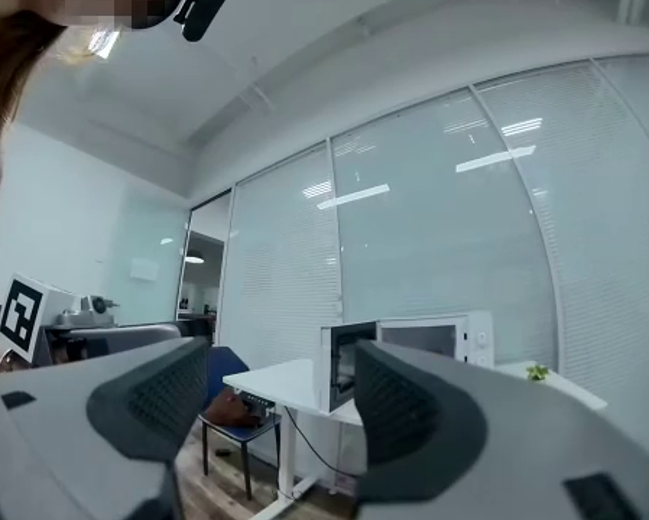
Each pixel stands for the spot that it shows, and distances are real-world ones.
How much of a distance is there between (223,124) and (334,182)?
2.03 metres

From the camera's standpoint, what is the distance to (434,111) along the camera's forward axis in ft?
3.97

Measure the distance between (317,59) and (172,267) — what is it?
278.6 centimetres

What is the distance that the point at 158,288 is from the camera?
6.269 feet

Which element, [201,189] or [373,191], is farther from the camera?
[201,189]

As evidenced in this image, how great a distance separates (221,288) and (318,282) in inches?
36.74

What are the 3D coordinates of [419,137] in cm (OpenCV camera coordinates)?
(62.4, -73.5, 123.6)

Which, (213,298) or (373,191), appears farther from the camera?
(213,298)

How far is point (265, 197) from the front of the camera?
1746 millimetres

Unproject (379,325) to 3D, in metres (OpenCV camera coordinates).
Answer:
(0.219, 0.258, 0.870)

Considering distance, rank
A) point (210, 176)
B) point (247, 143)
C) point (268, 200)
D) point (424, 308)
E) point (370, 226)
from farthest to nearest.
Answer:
point (210, 176) → point (247, 143) → point (268, 200) → point (370, 226) → point (424, 308)

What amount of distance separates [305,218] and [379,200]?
20.28 inches

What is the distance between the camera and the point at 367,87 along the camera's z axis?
1452 millimetres

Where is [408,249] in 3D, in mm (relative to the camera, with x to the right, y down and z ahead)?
(449, -52, 1178)

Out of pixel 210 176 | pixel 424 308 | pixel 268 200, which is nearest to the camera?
pixel 424 308

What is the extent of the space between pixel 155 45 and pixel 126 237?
2035 millimetres

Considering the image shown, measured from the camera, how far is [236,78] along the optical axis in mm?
1694

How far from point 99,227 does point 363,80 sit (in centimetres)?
280.2

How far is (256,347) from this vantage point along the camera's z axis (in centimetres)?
147.9

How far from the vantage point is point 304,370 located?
101.1 centimetres

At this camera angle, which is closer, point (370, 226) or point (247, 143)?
point (370, 226)

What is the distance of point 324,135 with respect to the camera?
5.121ft

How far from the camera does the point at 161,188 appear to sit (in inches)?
79.37
